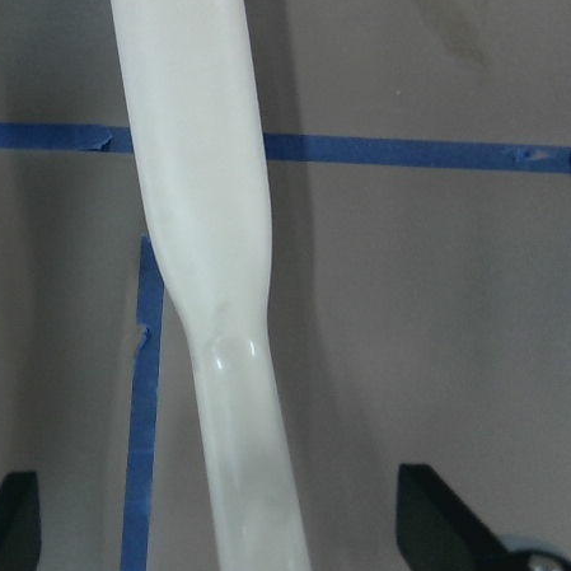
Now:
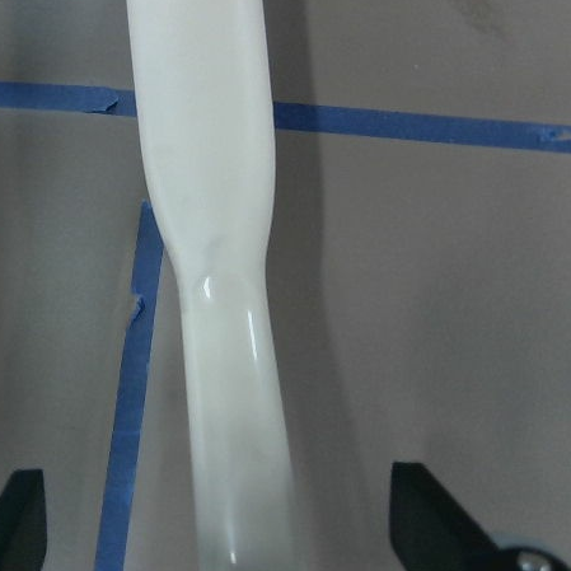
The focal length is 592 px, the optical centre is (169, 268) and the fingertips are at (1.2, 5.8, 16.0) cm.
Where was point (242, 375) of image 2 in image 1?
[252, 432]
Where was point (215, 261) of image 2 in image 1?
[222, 326]
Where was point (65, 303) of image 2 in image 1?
[74, 334]
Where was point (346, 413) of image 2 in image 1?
[341, 421]
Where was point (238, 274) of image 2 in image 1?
[244, 336]
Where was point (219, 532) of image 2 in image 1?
[239, 560]
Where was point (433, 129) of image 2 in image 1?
[414, 153]
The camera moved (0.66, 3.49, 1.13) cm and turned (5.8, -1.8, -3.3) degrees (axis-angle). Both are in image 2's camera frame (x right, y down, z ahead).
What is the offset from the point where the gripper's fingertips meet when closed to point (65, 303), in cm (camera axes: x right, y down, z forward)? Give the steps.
Same point in image 1: (74, 334)
Lens distortion: small
Without the rotation = (74, 334) rotated by (-5.8, 1.8, 3.3) degrees = (86, 390)
Disparity in y = 390 - 303 = 87 px
Pixels from centre = 390 - 268 = 122 px
Depth = (focal length × move down - pixels from centre × move ahead) / disparity = (592 × 3.49 - 122 × 1.13) / 87 = (2066.08 - 137.86) / 87 = 1928.22 / 87 = 22.2 cm
Right of the camera = (x - centre x) × depth / focal length = (65 - 169) × 22.2 / 592 = -3.9 cm
Down from the camera = (y - centre y) × depth / focal length = (303 - 268) × 22.2 / 592 = 1.3 cm
Offset = (right, down, depth) - fingertips = (-3.9, 1.3, 22.2) - (1.2, 5.8, 16.0) = (-5.1, -4.5, 6.2) cm
Between the fingers? no
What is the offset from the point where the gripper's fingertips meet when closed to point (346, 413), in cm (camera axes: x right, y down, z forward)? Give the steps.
Same point in image 1: (341, 421)
Lens distortion: small
Without the rotation = (341, 421) rotated by (-5.8, 1.8, 3.3) degrees = (356, 499)
Disparity in y = 499 - 413 = 86 px
Pixels from centre = 499 - 268 = 231 px
Depth = (focal length × move down - pixels from centre × move ahead) / disparity = (592 × 3.49 - 231 × 1.13) / 86 = (2066.08 - 261.03) / 86 = 1805.05 / 86 = 21.0 cm
Right of the camera = (x - centre x) × depth / focal length = (346 - 169) × 21.0 / 592 = 6.3 cm
Down from the camera = (y - centre y) × depth / focal length = (413 - 268) × 21.0 / 592 = 5.1 cm
Offset = (right, down, depth) - fingertips = (6.3, 5.1, 21.0) - (1.2, 5.8, 16.0) = (5.1, -0.7, 5.0) cm
Between the fingers? no
